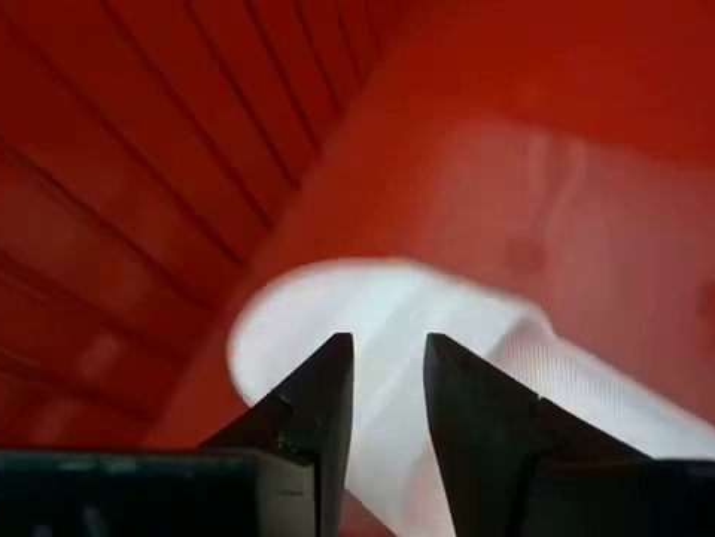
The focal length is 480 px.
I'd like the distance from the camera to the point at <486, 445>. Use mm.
68mm

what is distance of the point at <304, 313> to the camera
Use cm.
22.9cm

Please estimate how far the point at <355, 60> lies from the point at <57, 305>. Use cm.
24.6cm

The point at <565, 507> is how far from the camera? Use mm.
49mm

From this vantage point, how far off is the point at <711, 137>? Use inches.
10.3in

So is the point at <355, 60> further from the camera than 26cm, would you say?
yes

